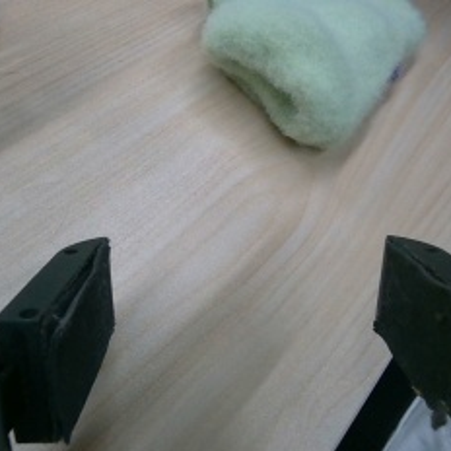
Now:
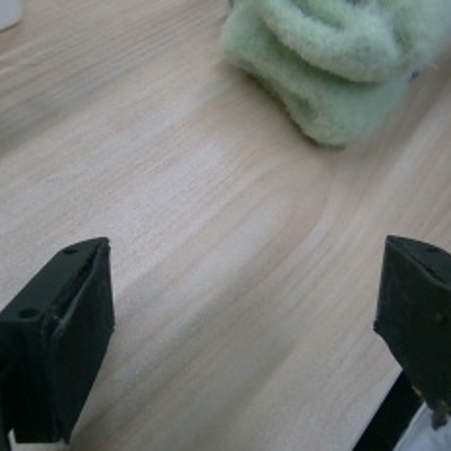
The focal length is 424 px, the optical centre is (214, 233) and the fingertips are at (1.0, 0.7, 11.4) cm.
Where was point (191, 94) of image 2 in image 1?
[169, 100]
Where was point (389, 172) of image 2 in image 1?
[370, 174]
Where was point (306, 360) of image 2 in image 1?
[284, 367]
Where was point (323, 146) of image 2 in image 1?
[303, 148]
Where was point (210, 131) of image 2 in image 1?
[189, 137]
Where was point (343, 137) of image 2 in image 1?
[322, 135]
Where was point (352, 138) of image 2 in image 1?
[332, 138]
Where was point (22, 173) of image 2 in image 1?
out of view
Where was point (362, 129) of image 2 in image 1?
[342, 128]
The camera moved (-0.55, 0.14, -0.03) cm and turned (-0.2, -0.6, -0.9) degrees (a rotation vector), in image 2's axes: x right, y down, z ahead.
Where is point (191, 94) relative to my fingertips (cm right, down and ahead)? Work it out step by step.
Same point in image 1: (169, 100)
Lens distortion: small
Corrected for the turn = (169, 100) rotated by (0.2, 0.6, 0.9) degrees = (176, 98)
Parallax in x = 176 − 191 = -15 px
Pixels from centre = 176 − 214 = -38 px
Depth = (focal length × move right − pixels from centre × move ahead) ÷ parallax = (424 × (-0.55) − (-38) × (-0.03)) ÷ (-15) = (-233.2 − 1.14) ÷ (-15) = -234.34 ÷ (-15) = 15.6 cm
Right of the camera = (x − centre x) × depth ÷ focal length = (191 − 214) × 15.6 ÷ 424 = -0.8 cm
Down from the camera = (y − centre y) × depth ÷ focal length = (94 − 233) × 15.6 ÷ 424 = -5.1 cm
Offset = (right, down, depth) − fingertips = (-0.8, -5.1, 15.6) − (1.0, 0.7, 11.4) = (-1.8, -5.8, 4.2) cm
Is that point where the fingertips would close? no
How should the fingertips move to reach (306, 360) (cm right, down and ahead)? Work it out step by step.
Same point in image 1: (284, 367)
Lens distortion: small
Corrected for the turn = (284, 367) rotated by (0.2, 0.6, 0.9) degrees = (286, 367)
Parallax in x = 286 − 306 = -20 px
Pixels from centre = 286 − 214 = 72 px
Depth = (focal length × move right − pixels from centre × move ahead) ÷ parallax = (424 × (-0.55) − 72 × (-0.03)) ÷ (-20) = (-233.2 − (-2.16)) ÷ (-20) = -231.04 ÷ (-20) = 11.6 cm
Right of the camera = (x − centre x) × depth ÷ focal length = (306 − 214) × 11.6 ÷ 424 = 2.5 cm
Down from the camera = (y − centre y) × depth ÷ focal length = (360 − 233) × 11.6 ÷ 424 = 3.5 cm
Offset = (right, down, depth) − fingertips = (2.5, 3.5, 11.6) − (1.0, 0.7, 11.4) = (1.5, 2.8, 0.2) cm
Is that point where the fingertips would close? no
